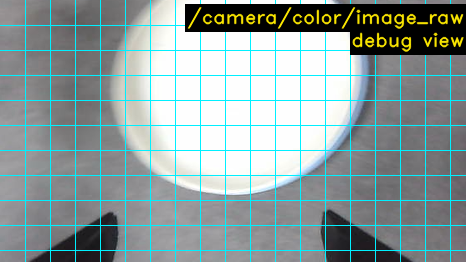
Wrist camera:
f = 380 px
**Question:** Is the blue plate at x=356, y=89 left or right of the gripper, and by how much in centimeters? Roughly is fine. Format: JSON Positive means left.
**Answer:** {"left_cm": -11}

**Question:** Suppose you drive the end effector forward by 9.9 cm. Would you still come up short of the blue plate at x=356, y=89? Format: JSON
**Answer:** {"value": true}

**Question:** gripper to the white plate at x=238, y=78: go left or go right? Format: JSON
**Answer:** {"value": "right"}

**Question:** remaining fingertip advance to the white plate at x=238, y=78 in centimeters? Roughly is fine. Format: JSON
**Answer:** {"value_cm": 24}

